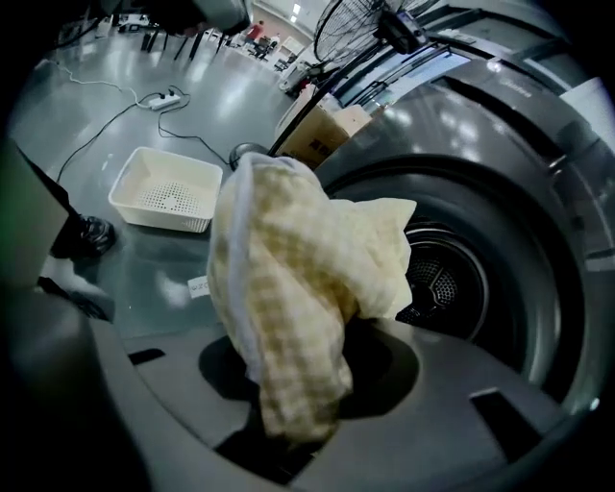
The estimated depth of the point at column 195, row 246 from the camera is 47 cm.
Between the point at column 196, row 187 and the point at column 179, row 288, the one that comes first in depth is the point at column 179, row 288.
Of the point at column 359, row 122 and the point at column 411, row 165, the one with the larger depth is the point at column 359, row 122.
